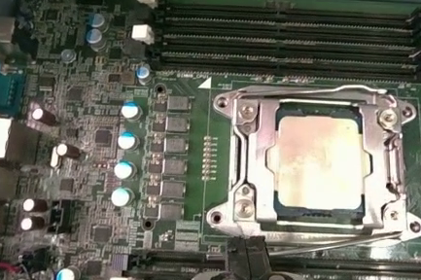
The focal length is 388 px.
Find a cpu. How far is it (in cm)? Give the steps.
Location: (317, 160)
Endpoints: (266, 162), (365, 162)
Apparent span = 365 - 266 = 99 px
True span: about 4.7 cm
Distance = focal length * true span / apparent span = 388 * 4.7 / 99 = 18.4 cm
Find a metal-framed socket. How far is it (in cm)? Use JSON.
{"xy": [248, 157], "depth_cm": 18.4}
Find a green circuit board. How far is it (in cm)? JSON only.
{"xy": [85, 110], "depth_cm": 19.4}
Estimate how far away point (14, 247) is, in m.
0.176
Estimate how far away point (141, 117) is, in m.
0.193
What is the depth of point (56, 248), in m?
0.177
